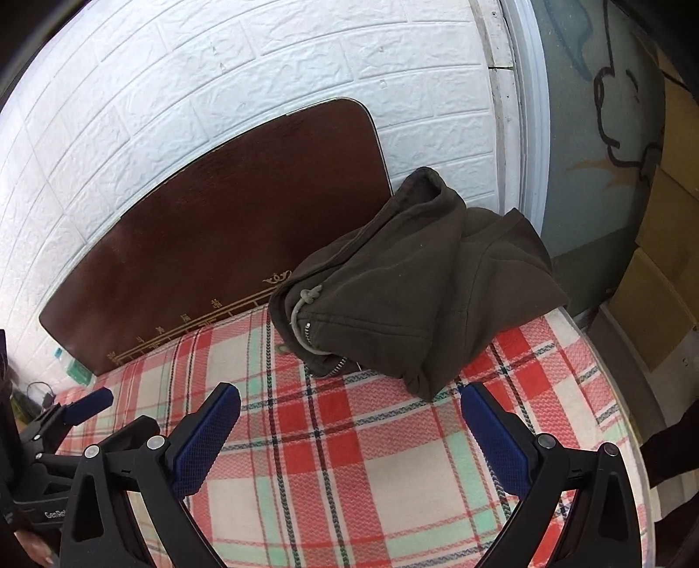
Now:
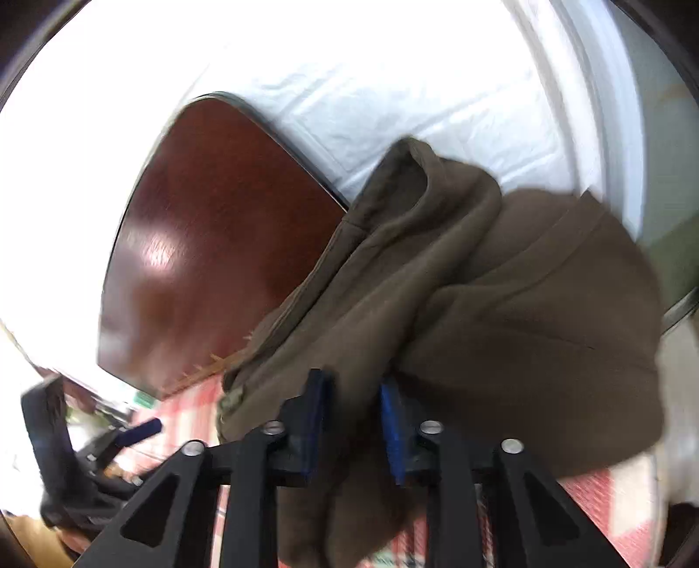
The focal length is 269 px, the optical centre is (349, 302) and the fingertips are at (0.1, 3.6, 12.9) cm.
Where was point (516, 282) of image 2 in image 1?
[487, 240]
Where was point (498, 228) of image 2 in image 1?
[468, 218]
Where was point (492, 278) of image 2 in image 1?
[475, 238]
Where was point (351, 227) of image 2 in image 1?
[395, 203]
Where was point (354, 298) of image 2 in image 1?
[394, 239]
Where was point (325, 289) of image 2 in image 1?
[376, 233]
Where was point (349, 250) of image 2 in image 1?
[392, 215]
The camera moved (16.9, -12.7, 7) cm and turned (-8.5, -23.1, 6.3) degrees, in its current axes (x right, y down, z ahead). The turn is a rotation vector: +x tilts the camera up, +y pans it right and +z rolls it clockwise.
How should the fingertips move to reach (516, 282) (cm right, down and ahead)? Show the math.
In image 1: (487, 240)
Lens distortion: too large to triangulate
Depth by eye ≈ 11.3 cm
Right of the camera ≈ 8.1 cm
Down from the camera ≈ -1.0 cm
From the fingertips = (right, down, depth) − fingertips = (8.1, -1.0, 11.3) − (0.1, 3.6, 12.9) = (8.0, -4.6, -1.6) cm
If I closed now, would that point be between the fingertips? no
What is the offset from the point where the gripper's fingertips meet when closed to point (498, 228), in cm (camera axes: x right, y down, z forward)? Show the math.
In image 1: (468, 218)
Lens distortion: too large to triangulate
Depth by eye ≈ 13.5 cm
Right of the camera ≈ 8.6 cm
Down from the camera ≈ -4.3 cm
From the fingertips = (right, down, depth) − fingertips = (8.6, -4.3, 13.5) − (0.1, 3.6, 12.9) = (8.5, -7.9, 0.6) cm
If I closed now, would that point be between the fingertips? no
